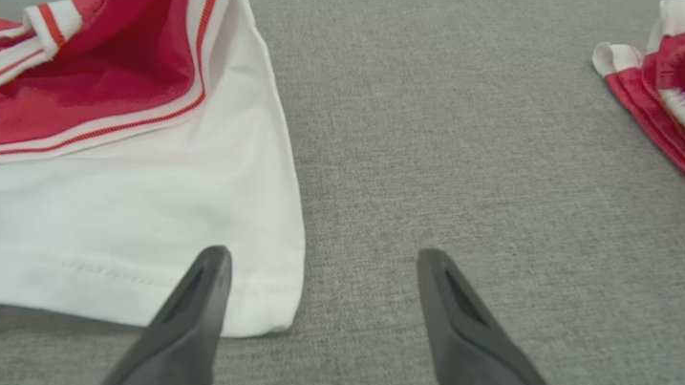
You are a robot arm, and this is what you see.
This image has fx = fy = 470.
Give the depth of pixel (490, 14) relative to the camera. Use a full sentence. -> The camera sees pixel (490, 14) at a depth of 10.8 in.
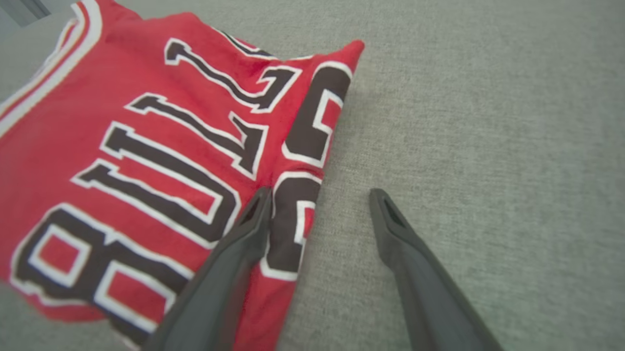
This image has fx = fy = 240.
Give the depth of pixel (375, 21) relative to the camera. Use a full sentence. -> The camera sees pixel (375, 21) at a depth of 6.5 in.
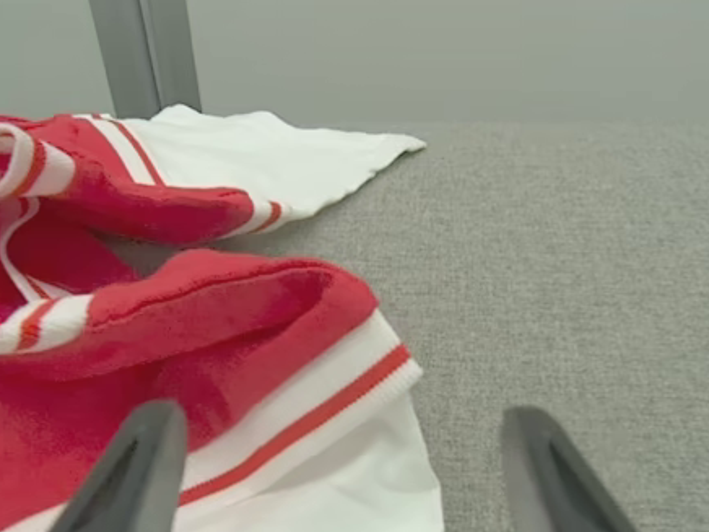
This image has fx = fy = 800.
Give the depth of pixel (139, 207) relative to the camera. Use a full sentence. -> The camera sees pixel (139, 207) at a depth of 9.0 in.
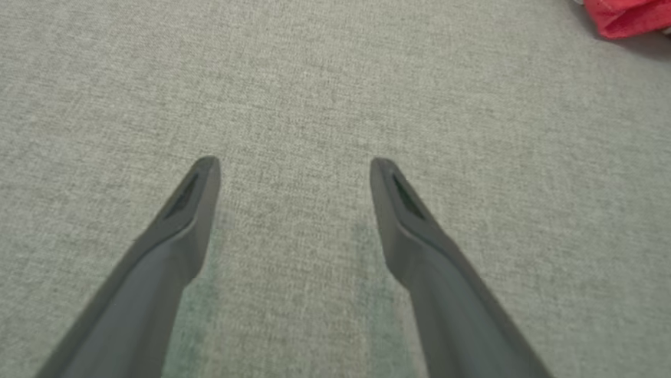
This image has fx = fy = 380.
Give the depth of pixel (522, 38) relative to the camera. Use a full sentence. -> The camera sees pixel (522, 38) at a depth of 7.8 in.
